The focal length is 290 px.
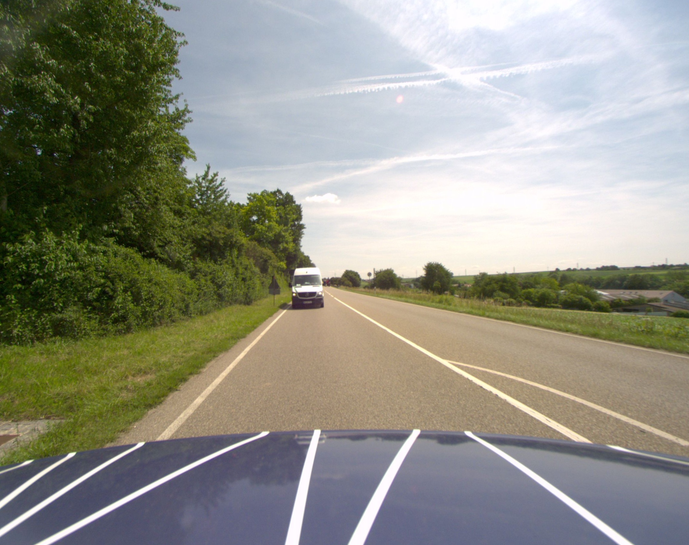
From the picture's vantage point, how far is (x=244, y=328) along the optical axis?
9.79 m

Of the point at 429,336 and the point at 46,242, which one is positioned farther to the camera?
the point at 429,336

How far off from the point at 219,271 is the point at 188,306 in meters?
4.38

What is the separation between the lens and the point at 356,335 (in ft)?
30.0

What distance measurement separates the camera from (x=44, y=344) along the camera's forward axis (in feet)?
19.1

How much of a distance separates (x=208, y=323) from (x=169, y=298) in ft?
6.36

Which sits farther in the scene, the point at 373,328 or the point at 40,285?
the point at 373,328

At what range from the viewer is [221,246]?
52.9 ft

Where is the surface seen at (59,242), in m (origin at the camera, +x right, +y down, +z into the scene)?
(-7.70, -0.82, 7.22)

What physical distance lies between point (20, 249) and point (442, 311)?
1727 cm

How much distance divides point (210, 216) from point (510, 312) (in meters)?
17.4

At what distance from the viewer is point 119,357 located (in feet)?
19.6

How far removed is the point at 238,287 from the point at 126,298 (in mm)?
11108

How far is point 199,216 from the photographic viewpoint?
17.9 m

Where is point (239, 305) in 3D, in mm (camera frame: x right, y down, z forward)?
(-7314, 2255, 19395)

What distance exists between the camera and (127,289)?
806 centimetres

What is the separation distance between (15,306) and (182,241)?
29.6 ft

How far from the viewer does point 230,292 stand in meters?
15.6

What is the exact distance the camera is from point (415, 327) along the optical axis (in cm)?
1103

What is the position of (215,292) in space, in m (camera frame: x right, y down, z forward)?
(-6.77, 1.05, 14.58)

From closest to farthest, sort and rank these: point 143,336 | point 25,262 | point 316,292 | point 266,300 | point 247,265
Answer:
point 25,262
point 143,336
point 316,292
point 247,265
point 266,300

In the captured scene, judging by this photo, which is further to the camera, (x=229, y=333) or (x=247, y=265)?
(x=247, y=265)

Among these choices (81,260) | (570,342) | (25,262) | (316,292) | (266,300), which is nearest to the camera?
(25,262)
